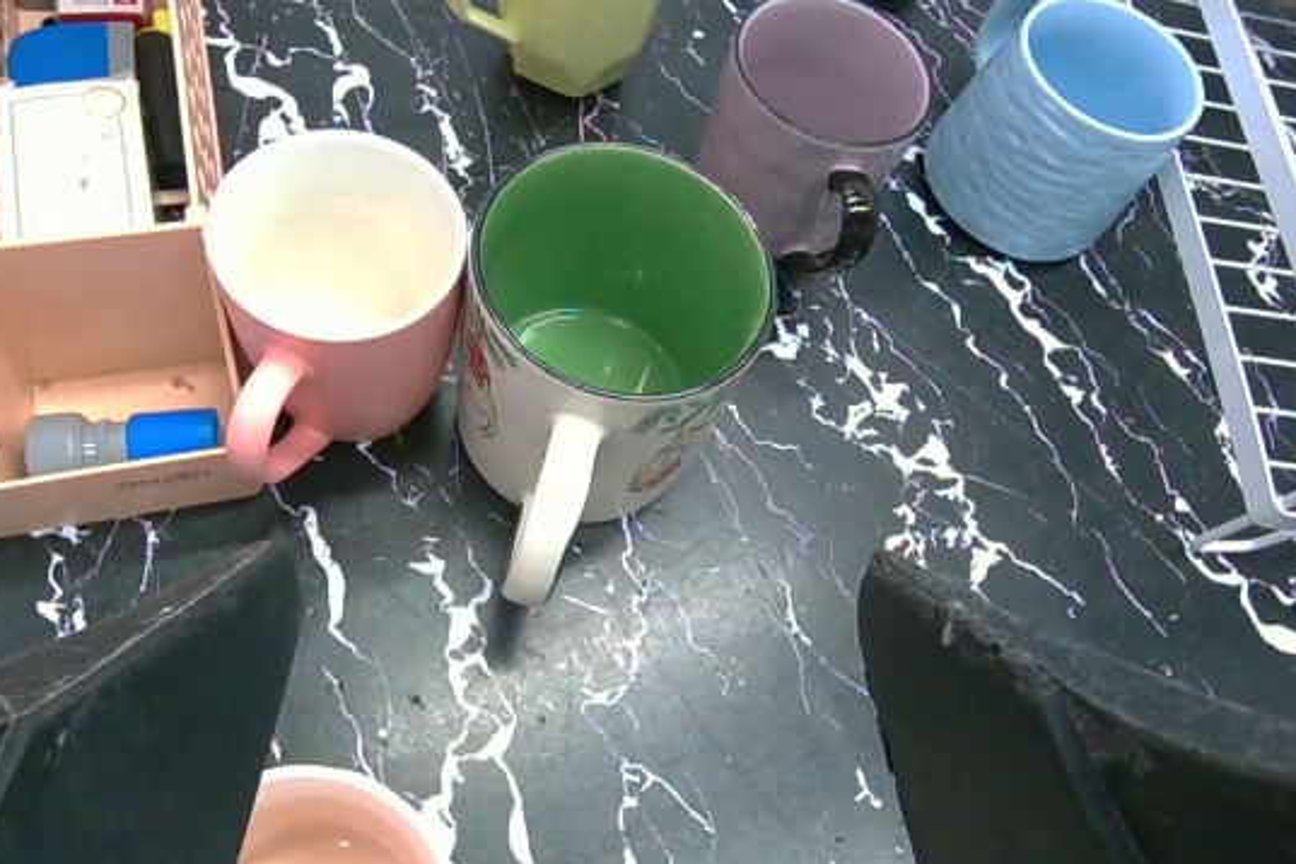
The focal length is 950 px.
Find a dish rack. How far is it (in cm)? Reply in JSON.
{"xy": [1270, 184], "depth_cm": 39.4}
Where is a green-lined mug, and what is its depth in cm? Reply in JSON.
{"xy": [621, 276], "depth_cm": 38.8}
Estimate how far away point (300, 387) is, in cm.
31.7
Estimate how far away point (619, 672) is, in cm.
36.2
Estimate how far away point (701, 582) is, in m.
0.38
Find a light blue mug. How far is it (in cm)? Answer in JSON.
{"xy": [1051, 177], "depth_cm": 43.5}
